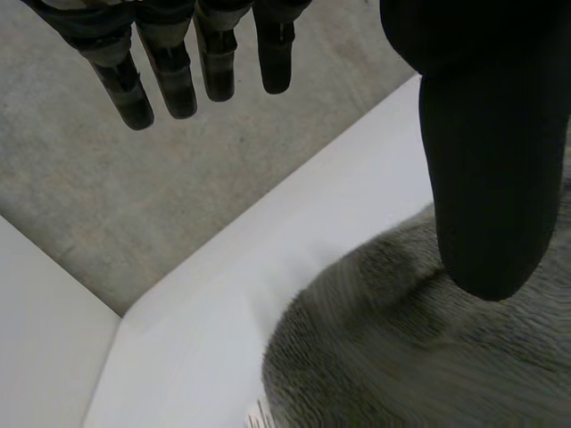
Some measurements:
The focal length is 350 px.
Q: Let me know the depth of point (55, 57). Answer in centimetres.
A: 49.6
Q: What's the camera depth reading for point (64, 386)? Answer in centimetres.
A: 40.5
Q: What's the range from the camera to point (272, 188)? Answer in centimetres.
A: 62.5
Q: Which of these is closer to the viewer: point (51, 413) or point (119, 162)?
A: point (51, 413)
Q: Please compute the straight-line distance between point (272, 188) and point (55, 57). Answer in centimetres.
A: 37.6
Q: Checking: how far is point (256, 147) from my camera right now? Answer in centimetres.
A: 60.1
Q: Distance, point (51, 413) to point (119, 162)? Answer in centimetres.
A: 34.7
